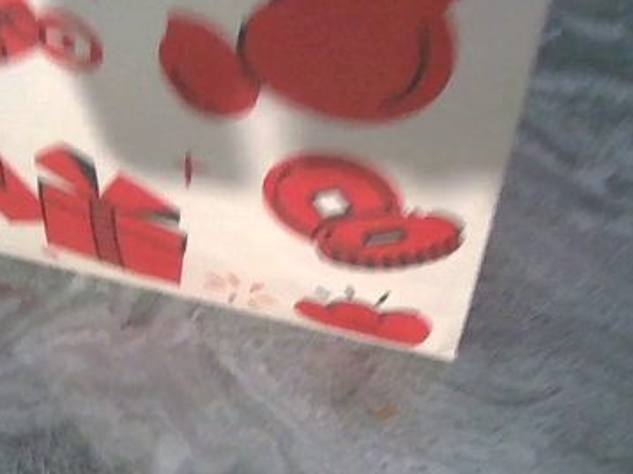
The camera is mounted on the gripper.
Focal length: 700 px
1. 40 centimeters: is the surface at column 20, row 351 farther than that from the camera?
Nope.
2. How far away from the viewer does the surface at column 326, row 375 sit?
22.2 centimeters.
3. Distance of the surface at column 115, row 117 from the lens?
16.5 centimeters.
